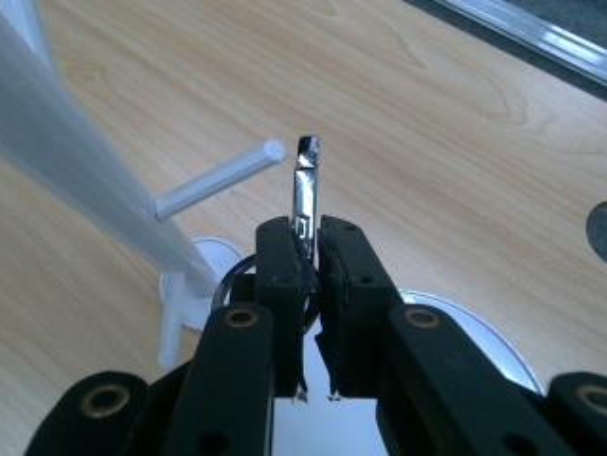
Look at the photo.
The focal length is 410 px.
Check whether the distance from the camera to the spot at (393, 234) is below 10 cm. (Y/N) N
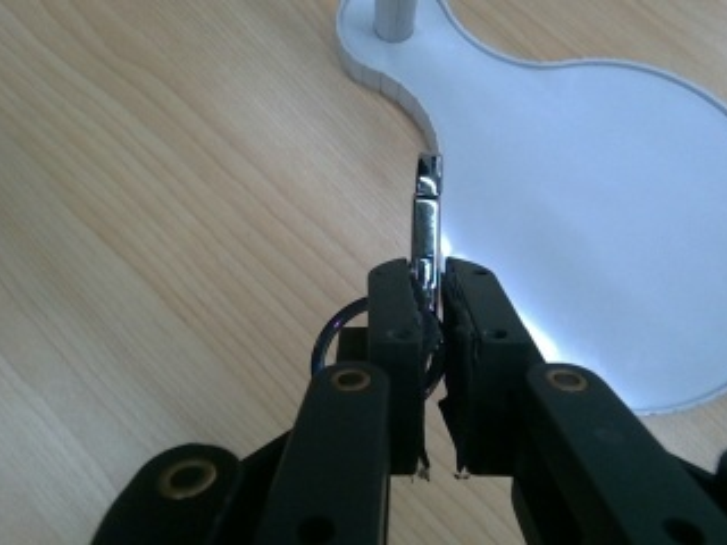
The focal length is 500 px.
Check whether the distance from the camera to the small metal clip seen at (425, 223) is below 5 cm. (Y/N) N
